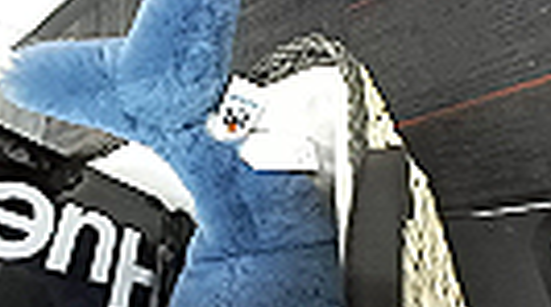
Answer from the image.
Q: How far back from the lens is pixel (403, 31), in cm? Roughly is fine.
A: about 77 cm
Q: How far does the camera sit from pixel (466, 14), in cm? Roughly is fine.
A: about 70 cm
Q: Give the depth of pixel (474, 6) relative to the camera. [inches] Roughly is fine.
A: about 27 in
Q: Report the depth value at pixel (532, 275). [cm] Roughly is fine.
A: about 37 cm
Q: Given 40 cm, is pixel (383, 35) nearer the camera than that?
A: no
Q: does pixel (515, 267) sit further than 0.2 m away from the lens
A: yes
